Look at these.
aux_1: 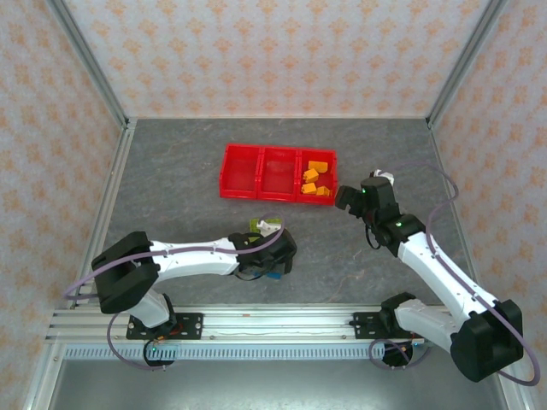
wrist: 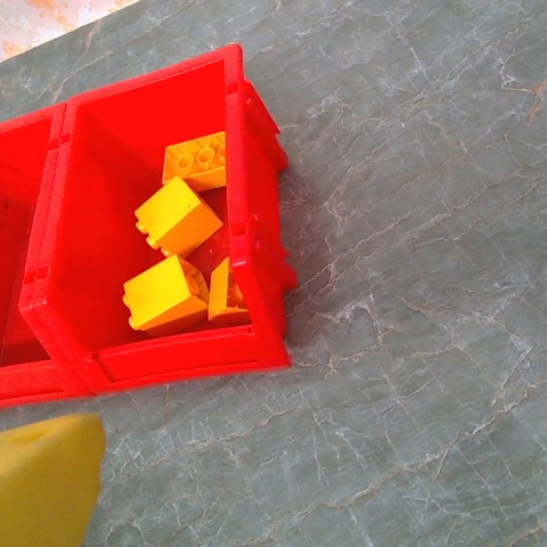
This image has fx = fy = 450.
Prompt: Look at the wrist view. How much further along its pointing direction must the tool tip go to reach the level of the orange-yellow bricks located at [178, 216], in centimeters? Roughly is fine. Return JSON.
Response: {"value_cm": 20}

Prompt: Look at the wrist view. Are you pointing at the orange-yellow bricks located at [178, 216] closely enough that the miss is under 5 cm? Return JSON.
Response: {"value": false}

